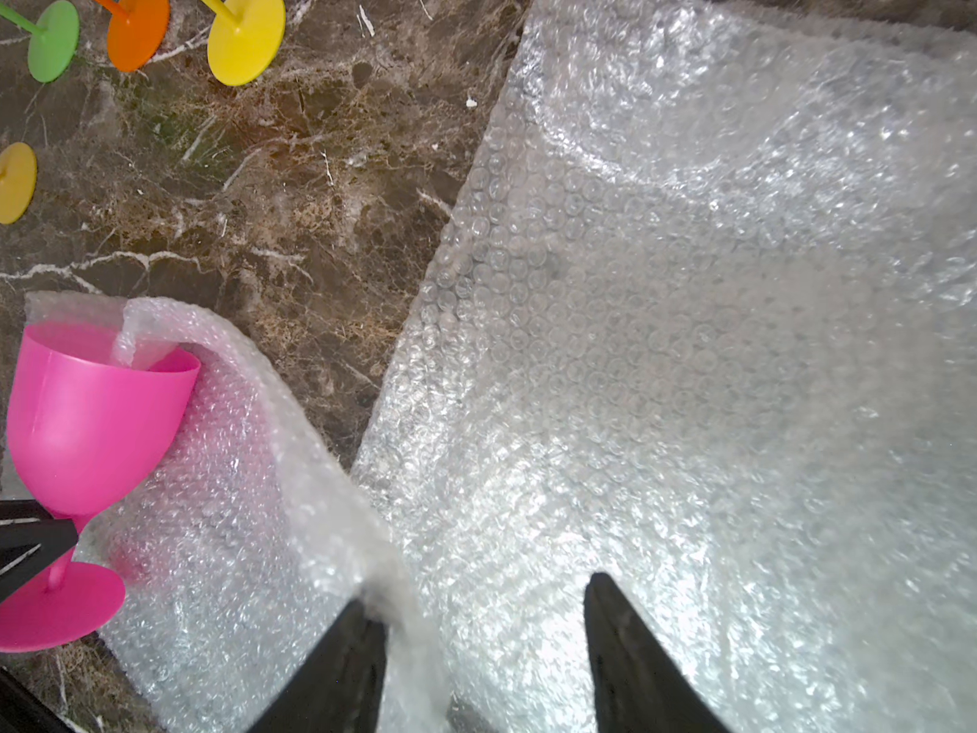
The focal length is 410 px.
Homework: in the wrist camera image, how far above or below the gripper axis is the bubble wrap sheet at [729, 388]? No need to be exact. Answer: Up: 4 mm.
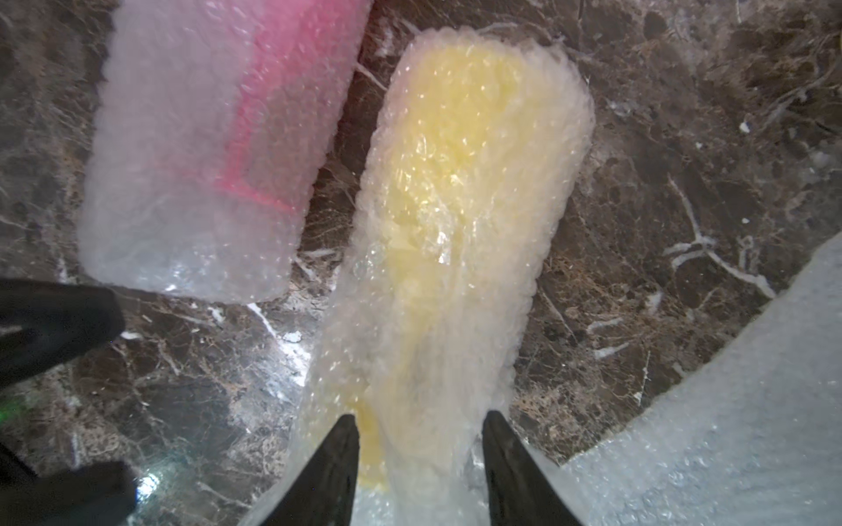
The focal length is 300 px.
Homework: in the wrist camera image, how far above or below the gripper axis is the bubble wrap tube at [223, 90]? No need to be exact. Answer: Up: 92 mm.
